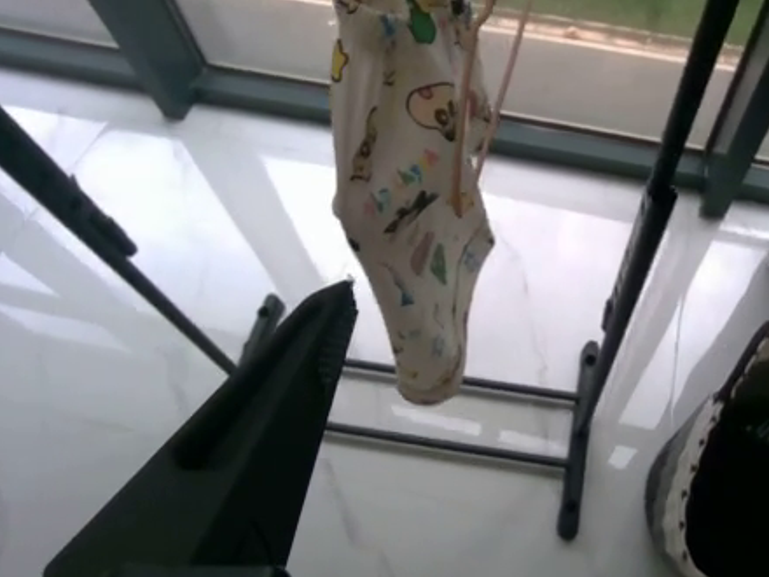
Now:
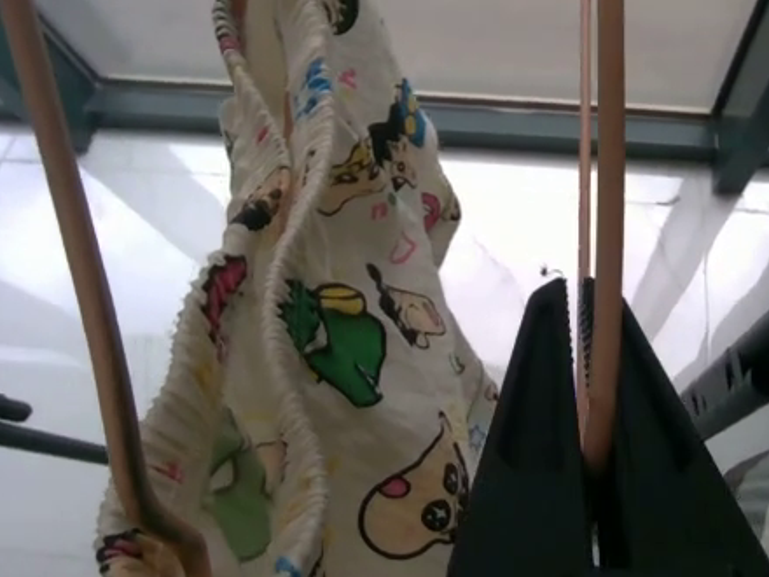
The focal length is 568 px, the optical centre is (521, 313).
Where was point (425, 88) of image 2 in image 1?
hidden
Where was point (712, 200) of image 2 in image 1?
[698, 221]
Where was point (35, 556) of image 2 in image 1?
[82, 424]
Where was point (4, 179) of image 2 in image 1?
[115, 132]
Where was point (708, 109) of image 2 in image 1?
[702, 146]
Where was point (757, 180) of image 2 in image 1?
[734, 208]
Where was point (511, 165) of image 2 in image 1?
[531, 173]
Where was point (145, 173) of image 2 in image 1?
[228, 142]
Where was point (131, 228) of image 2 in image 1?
[209, 181]
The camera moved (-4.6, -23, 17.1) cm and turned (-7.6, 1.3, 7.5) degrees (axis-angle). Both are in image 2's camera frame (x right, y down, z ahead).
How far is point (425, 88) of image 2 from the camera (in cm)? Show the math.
Match in image 1: hidden, so can't triangulate
Depth ≈ 122.2 cm
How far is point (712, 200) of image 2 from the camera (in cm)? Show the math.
Match in image 1: (698, 221)
Lens distortion: small
With the camera's turn undone = (698, 221) rotated by (7.6, -1.3, -7.5) degrees = (671, 120)
Shift in y = 120 - 200 = -80 px
Pixels from centre = 120 - 313 = -193 px
Depth = (focal length × move down - pixels from centre × move ahead) / shift = (568 × (-23) - (-193) × 17.1) / (-80) = (-13064 - (-3300.3)) / (-80) = -9763.7 / (-80) = 122.0 cm
